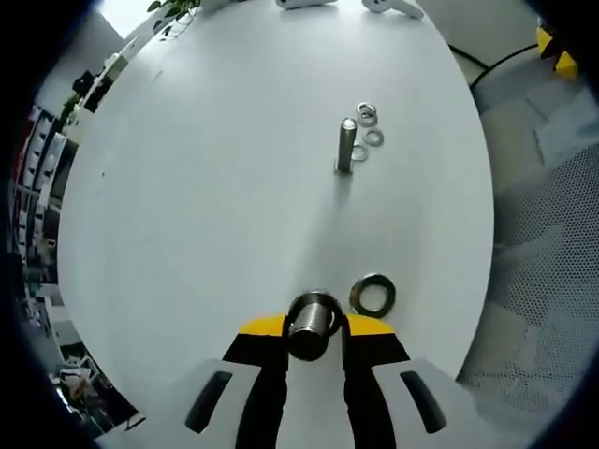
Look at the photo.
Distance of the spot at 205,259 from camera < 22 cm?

yes

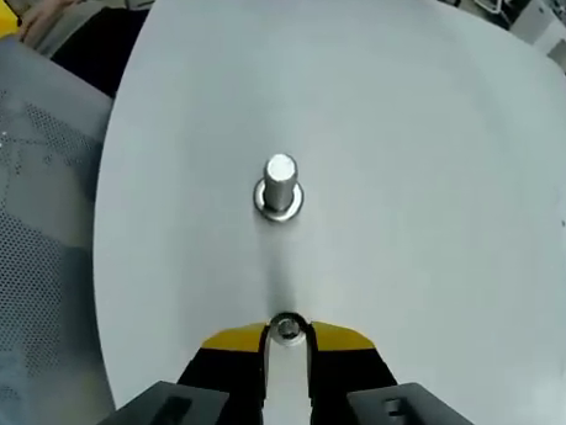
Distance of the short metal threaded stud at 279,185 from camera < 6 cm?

no

